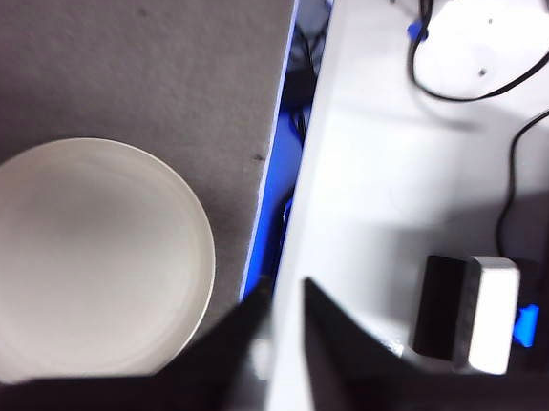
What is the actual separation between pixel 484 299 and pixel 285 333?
16.4cm

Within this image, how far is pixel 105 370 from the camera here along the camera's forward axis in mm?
341

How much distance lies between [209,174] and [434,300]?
212 mm

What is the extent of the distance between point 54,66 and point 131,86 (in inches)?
2.54

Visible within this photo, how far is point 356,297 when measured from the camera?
14.16 inches

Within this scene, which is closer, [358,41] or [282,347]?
[282,347]

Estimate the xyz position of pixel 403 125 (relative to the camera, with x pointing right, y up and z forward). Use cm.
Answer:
(11.2, 7.0, 37.5)

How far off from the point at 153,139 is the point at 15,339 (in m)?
0.187

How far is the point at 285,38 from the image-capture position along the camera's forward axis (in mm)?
381

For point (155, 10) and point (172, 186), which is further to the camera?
point (155, 10)

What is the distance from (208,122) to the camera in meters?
0.372

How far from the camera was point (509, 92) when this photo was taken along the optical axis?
38.0 centimetres

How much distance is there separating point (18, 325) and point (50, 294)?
0.104ft

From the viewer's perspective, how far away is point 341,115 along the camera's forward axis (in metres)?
0.374

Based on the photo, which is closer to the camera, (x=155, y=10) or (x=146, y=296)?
(x=146, y=296)

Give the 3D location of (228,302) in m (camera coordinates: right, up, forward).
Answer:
(-0.038, -0.080, 0.359)

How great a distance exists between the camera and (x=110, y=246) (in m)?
0.352

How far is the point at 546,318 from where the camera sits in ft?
0.796

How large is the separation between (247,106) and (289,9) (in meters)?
0.096

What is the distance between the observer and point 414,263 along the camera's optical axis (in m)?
0.363

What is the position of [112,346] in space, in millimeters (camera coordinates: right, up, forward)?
(-126, -110, 344)
